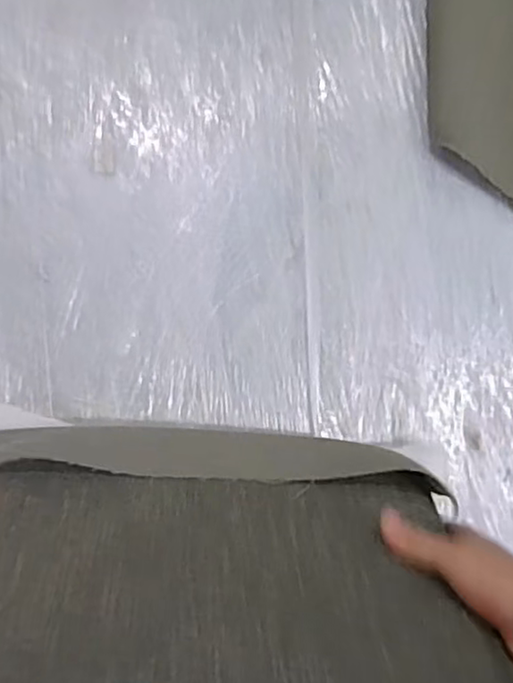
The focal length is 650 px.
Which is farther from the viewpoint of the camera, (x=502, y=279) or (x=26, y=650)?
(x=502, y=279)

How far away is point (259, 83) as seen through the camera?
67.9 centimetres

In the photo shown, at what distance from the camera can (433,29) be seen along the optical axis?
0.707 m

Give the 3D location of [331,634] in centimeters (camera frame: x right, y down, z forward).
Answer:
(4.8, 19.2, 42.9)

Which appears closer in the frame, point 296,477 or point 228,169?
point 296,477

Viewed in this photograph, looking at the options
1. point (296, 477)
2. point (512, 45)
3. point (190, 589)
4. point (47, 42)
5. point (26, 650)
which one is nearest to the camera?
point (26, 650)

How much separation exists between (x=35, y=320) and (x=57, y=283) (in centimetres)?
4.2

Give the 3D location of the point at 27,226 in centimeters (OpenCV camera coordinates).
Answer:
(-22.4, -11.2, 62.6)

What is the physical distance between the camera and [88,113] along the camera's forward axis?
641mm

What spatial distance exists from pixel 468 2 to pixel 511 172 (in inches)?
7.43

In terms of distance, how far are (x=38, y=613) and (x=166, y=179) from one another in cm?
42.1

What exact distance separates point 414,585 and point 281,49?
0.532 m

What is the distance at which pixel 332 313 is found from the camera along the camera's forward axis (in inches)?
26.37

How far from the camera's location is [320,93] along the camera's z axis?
68.7 cm

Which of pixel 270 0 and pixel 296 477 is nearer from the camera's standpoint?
pixel 296 477

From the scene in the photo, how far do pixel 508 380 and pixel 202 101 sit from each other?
43.2cm

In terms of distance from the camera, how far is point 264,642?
1.359ft

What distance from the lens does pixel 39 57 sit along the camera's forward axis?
0.637 metres

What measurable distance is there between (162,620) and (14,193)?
423mm

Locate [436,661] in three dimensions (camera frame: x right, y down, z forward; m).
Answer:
(0.116, 0.208, 0.428)

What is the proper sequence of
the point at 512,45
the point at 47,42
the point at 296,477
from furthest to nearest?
1. the point at 512,45
2. the point at 47,42
3. the point at 296,477

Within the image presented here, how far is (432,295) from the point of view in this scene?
27.12 inches

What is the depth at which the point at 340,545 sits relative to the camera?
0.508m
